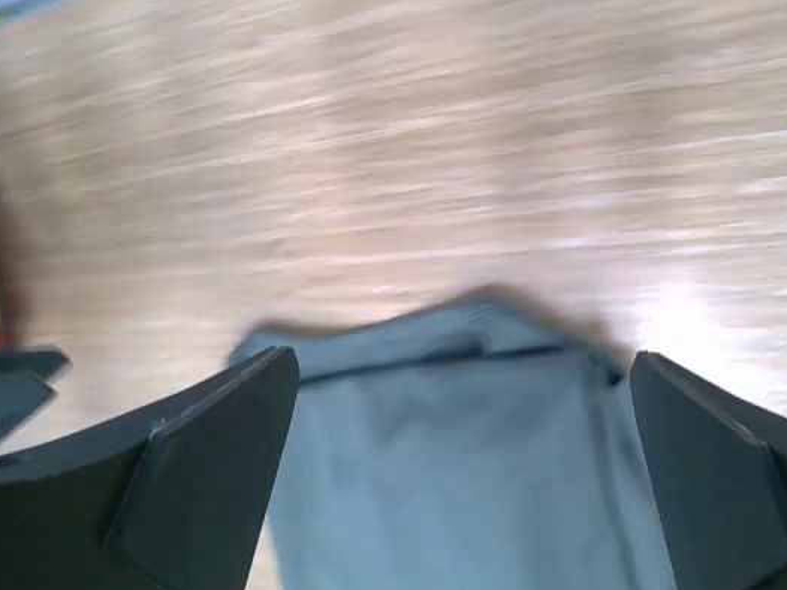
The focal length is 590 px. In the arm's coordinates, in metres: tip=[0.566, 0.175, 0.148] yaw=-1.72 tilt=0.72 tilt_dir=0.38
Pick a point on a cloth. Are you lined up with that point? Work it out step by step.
Cloth: pixel (463, 502)
Spot straight below the gripper: (577, 258)
Offset right in the picture ≈ -0.044 m
Offset up in the picture ≈ -0.124 m
Picture right, in the arm's axes = (cos(yaw), sin(yaw)) = (cos(-1.72), sin(-1.72)) = (-0.149, -0.989)
Picture up, in the arm's axes = (-sin(yaw), cos(yaw)) = (0.989, -0.149)
Move = offset right × picture right + offset up × picture up = -0.044 × (-0.149, -0.989) + (-0.124) × (0.989, -0.149) = (-0.116, 0.062) m
New position = tip + move = (0.566, 0.175) + (-0.116, 0.062) = (0.450, 0.237) m
Length of the move = √((-0.116)² + 0.062²) = 0.132 m
Lined up (within 0.02 m)? 0.132 ≥ 0.02, so no
